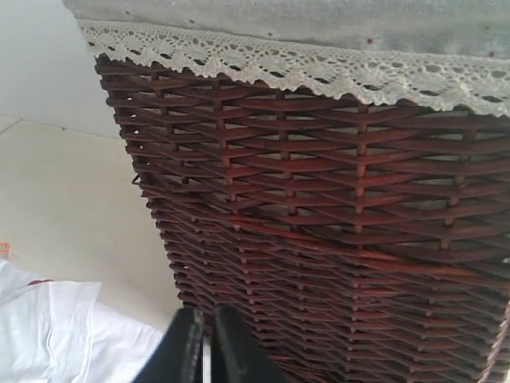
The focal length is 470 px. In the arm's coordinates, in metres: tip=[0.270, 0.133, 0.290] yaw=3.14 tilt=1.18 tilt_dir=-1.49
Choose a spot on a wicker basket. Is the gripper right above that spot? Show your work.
Wicker basket: pixel (351, 222)
Going straight down, the gripper lands: below the picture
Offset right in the picture ≈ 0.070 m
Offset up in the picture ≈ 0.134 m
Picture right, in the arm's axes = (cos(yaw), sin(yaw)) = (cos(3.14), sin(3.14)) = (-1.000, 0.002)
Picture up, in the arm's axes = (-sin(yaw), cos(yaw)) = (-0.002, -1.000)
Move = offset right · picture right + offset up · picture up = 0.070 · (-1.000, 0.002) + 0.134 · (-0.002, -1.000) = (-0.070, -0.134) m
Target = tip + move = (0.270, 0.133) + (-0.070, -0.134) = (0.200, -0.001) m
Distance to move = √((-0.070)² + (-0.134)²) = 0.151 m
Lined up (within 0.02 m)? 0.151 ≥ 0.02, so no
